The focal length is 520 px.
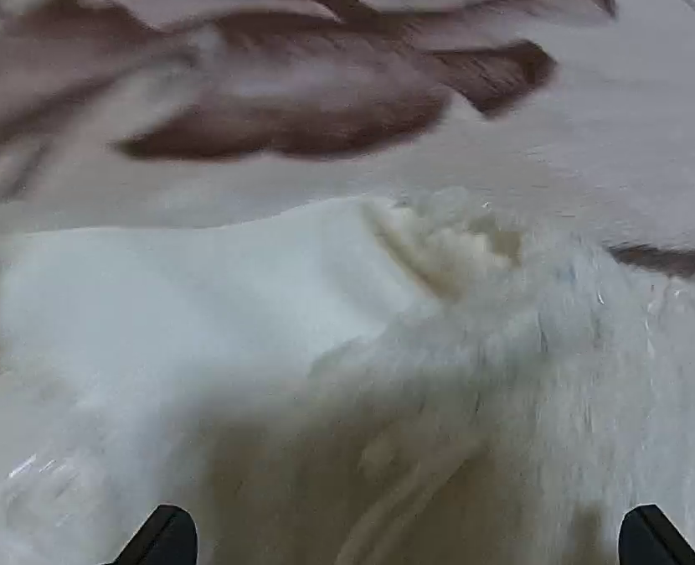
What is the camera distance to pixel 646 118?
0.827 feet

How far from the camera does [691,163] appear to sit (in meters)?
0.24

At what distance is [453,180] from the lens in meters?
0.22

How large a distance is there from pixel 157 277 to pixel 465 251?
0.12 meters

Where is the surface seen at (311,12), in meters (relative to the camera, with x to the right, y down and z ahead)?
(-0.024, -0.155, 0.267)

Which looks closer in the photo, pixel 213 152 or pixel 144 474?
pixel 144 474

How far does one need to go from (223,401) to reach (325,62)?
6.86 inches

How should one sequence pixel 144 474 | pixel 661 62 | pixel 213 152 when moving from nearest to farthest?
pixel 144 474 → pixel 213 152 → pixel 661 62

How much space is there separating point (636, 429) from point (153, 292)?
7.60 inches

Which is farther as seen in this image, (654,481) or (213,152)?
(213,152)

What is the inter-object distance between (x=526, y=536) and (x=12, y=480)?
187mm

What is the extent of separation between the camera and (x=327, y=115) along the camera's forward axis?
0.754 ft

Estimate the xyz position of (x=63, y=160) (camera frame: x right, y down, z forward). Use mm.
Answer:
(-136, -62, 215)

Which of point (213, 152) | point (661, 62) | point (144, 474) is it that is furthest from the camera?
point (661, 62)

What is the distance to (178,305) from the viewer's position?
0.18m

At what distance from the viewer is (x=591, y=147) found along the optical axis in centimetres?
23.5

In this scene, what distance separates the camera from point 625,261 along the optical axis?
0.678 ft

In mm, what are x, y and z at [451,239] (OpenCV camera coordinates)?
(41, -18, 203)

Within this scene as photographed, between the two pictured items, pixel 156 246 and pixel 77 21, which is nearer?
pixel 156 246

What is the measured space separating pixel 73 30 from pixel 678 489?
0.40 meters

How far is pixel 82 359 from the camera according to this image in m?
0.17

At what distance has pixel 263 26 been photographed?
0.851ft

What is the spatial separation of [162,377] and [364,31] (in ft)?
0.68
